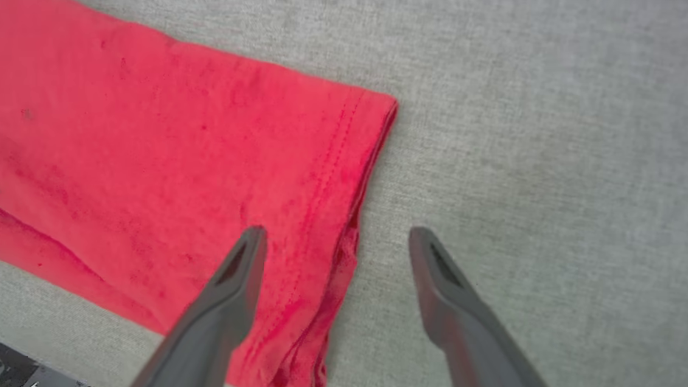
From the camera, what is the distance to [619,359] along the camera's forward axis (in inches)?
5.30

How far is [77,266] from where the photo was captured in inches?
6.60

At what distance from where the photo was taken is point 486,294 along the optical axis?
14.3cm

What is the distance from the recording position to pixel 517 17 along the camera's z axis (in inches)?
5.67

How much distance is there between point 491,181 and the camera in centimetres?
14.3

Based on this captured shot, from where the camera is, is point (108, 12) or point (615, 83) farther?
point (108, 12)

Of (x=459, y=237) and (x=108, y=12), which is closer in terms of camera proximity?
(x=459, y=237)

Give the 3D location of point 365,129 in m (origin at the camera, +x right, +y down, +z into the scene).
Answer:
(0.008, -0.025, 0.142)

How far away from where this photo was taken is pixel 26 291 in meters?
0.188

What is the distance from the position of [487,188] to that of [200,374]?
0.393ft

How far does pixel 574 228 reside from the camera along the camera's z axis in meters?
0.138

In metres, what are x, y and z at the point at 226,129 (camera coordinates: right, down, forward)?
(-0.049, -0.027, 0.152)

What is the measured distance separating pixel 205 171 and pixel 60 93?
82 mm

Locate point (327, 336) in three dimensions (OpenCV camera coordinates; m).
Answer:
(-0.007, 0.061, 0.151)

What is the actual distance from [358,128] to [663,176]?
0.374ft

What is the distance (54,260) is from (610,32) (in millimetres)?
260

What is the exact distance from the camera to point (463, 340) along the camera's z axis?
7.3cm

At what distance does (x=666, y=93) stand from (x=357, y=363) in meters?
0.159

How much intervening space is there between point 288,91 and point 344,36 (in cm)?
3.3

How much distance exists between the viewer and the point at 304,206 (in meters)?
0.146
